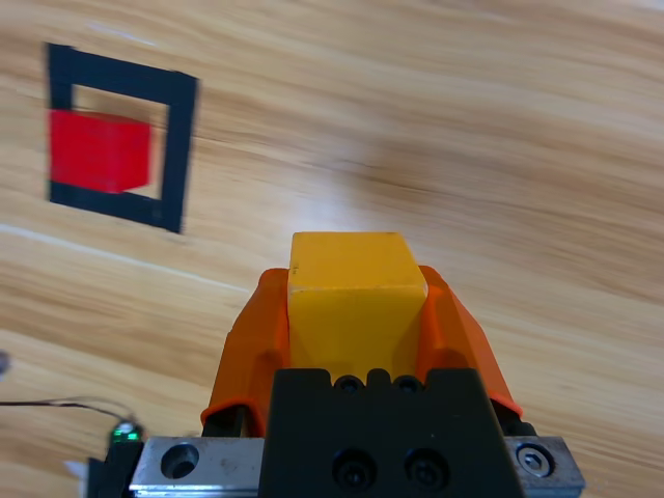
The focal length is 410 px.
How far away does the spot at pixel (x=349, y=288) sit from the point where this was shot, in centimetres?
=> Approximately 11.7 centimetres.
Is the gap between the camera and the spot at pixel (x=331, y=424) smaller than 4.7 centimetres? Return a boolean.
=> false
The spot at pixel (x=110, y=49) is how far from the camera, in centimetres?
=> Approximately 24.8 centimetres.
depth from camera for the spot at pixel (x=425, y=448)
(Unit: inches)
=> About 2.6 inches.
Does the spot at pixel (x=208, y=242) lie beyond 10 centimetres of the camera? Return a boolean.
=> true
